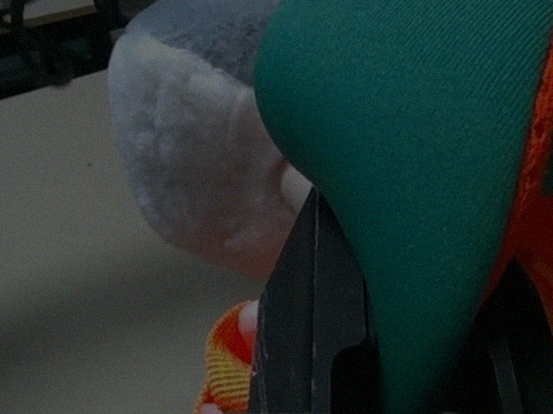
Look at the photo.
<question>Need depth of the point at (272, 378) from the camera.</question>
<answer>80 mm.</answer>
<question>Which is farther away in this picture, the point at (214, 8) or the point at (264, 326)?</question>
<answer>The point at (214, 8).</answer>
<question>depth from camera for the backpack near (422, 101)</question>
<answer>79 mm.</answer>
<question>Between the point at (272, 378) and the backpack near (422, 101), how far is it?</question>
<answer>40 mm.</answer>
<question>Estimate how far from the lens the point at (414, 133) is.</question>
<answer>80 mm.</answer>
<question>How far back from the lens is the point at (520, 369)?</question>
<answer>78 mm.</answer>
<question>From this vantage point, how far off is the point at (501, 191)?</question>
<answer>74 mm.</answer>
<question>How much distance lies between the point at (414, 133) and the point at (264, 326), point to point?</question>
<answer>33 mm.</answer>
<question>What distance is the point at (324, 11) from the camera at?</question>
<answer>89 mm.</answer>
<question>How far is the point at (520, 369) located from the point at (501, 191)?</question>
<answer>23 mm.</answer>
